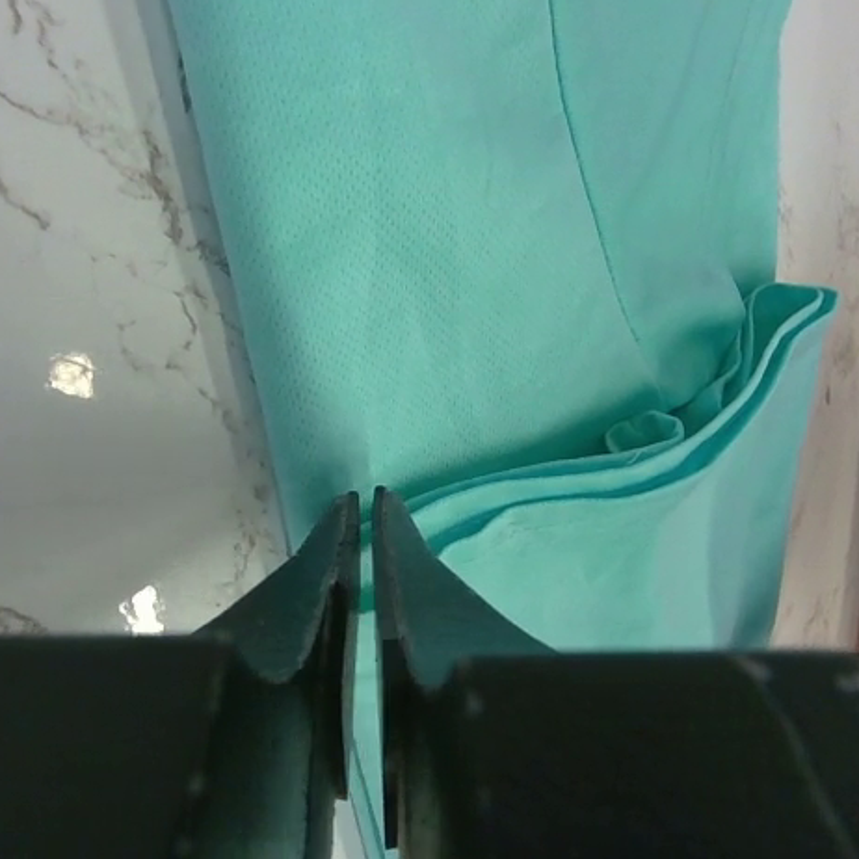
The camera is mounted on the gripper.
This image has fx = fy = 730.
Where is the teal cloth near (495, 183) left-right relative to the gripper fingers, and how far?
2.9 centimeters right.
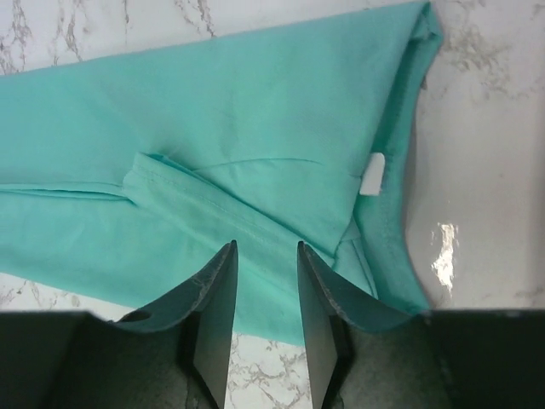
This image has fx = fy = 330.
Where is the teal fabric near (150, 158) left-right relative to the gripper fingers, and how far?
9.0 centimeters left.
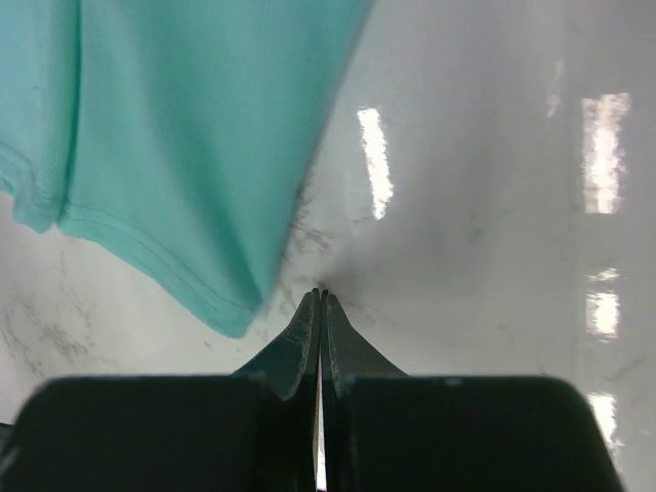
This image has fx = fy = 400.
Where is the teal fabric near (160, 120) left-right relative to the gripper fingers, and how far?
5.7 centimeters left.
